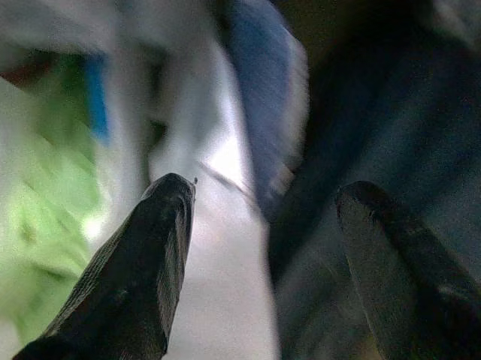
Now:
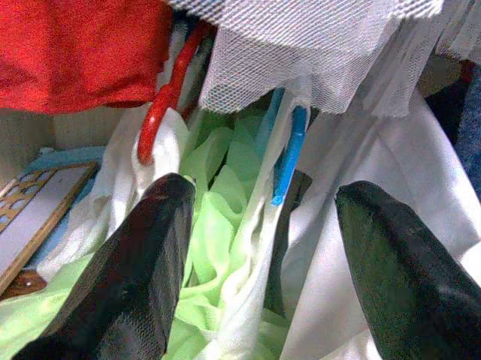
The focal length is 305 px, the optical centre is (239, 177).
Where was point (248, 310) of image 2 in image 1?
hidden
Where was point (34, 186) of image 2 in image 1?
out of view
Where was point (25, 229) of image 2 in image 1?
out of view
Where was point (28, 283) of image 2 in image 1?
out of view
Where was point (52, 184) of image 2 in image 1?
out of view
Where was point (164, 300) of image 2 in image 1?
on the gripper
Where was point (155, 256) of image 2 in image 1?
on the gripper
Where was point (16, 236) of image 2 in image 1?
out of view
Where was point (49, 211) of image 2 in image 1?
out of view
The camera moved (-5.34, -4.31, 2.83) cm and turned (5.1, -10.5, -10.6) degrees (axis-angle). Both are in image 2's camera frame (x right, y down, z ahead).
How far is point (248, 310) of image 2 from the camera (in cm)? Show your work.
Match in image 1: hidden, so can't triangulate
Depth: about 22.6 cm
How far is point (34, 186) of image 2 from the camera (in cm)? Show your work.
Match in image 1: out of view, so can't triangulate
Depth: about 55.1 cm
